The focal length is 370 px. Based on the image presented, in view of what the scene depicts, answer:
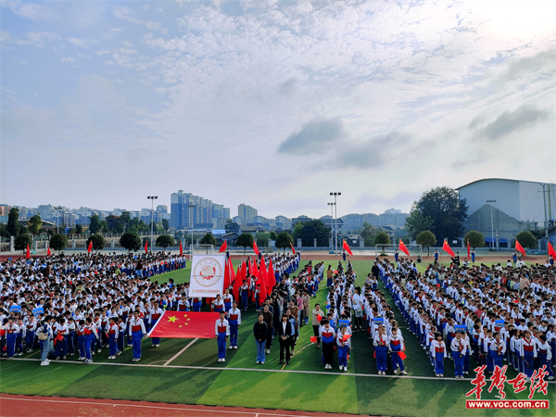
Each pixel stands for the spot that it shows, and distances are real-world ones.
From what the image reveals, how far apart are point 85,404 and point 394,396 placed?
263 inches

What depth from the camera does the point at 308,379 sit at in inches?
358

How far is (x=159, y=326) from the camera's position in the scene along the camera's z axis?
11.1m

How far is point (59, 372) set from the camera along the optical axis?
962 cm

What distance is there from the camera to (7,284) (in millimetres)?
18047

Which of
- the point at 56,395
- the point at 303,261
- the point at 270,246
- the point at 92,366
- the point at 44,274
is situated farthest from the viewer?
the point at 270,246

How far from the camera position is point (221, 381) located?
9000 mm

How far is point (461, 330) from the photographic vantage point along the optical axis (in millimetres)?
9227

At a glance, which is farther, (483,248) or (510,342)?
(483,248)

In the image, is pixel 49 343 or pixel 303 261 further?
pixel 303 261

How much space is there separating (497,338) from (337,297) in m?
5.47

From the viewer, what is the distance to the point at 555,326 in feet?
30.2

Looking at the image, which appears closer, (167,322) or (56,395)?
(56,395)

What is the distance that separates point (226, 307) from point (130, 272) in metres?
14.9

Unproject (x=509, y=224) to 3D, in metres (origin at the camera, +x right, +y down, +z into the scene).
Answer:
(38.32, 2.69, 61.19)

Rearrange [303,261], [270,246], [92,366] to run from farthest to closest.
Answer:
[270,246], [303,261], [92,366]

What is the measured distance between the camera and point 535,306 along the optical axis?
11.0m

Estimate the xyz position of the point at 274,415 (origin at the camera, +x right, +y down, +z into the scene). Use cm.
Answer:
(-7, 416, 742)

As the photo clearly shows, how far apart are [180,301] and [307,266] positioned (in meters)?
9.36

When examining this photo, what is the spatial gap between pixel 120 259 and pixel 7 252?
33.9 metres

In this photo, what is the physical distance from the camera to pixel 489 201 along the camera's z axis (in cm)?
5744

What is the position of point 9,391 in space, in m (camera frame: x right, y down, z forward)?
(-6.22, 4.24, 8.55)

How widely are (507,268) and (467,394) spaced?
15322mm
